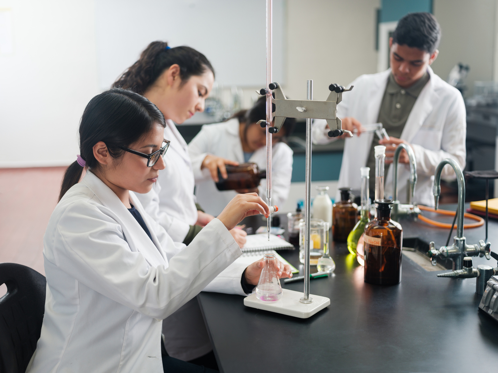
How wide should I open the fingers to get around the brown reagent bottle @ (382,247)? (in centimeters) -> About 9.8cm, judging by the image.
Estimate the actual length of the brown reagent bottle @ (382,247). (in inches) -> It's 8.9in long.
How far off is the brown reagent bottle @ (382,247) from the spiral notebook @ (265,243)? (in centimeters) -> 44.4cm
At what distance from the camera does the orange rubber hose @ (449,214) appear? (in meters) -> That's 2.425m.
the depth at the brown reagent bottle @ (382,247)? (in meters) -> That's 1.764m.
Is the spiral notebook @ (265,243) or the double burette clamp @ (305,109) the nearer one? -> I'd say the double burette clamp.
